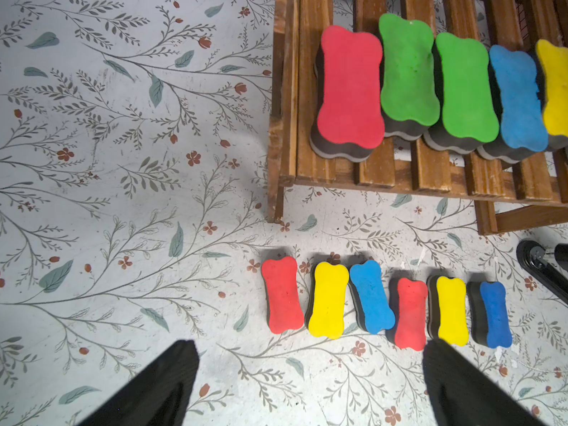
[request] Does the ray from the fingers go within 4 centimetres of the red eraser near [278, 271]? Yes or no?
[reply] no
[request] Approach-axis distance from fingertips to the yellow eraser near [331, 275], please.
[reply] 14.3 centimetres
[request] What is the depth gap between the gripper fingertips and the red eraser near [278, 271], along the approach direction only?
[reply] 13.7 centimetres
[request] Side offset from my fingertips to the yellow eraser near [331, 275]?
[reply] 2.8 centimetres right
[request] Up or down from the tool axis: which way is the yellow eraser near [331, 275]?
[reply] down
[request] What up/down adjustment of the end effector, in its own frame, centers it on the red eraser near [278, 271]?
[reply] 7.4 centimetres down
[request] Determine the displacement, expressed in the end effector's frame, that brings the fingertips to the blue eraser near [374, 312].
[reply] 7.4 centimetres right, 11.8 centimetres down, 12.6 centimetres forward
